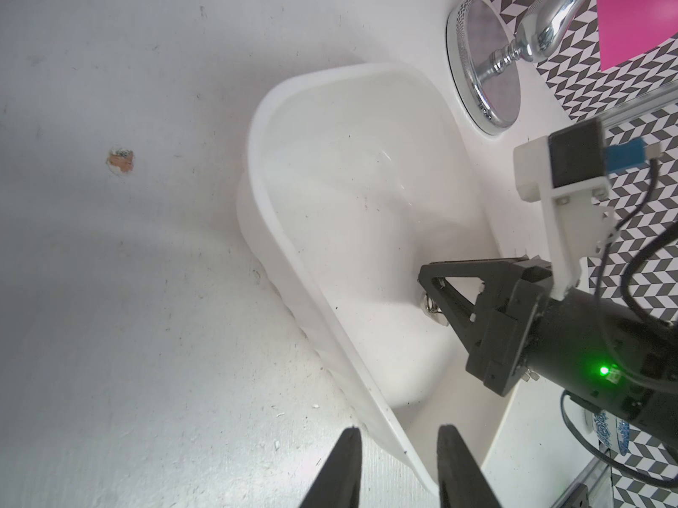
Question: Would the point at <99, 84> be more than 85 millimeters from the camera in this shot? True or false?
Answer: True.

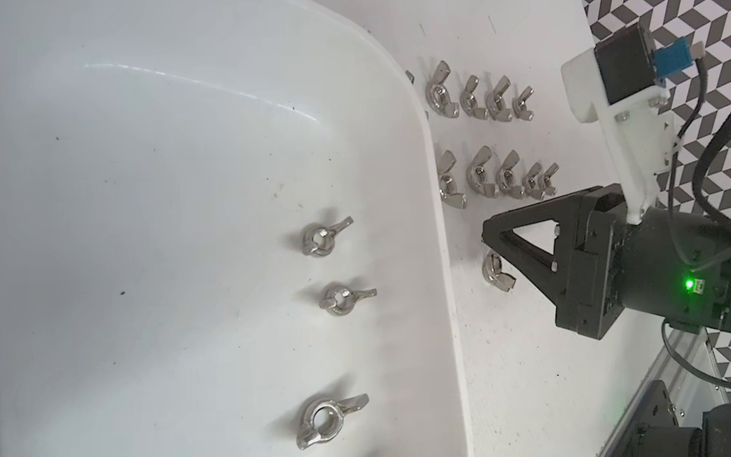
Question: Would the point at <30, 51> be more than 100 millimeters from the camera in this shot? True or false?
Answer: True.

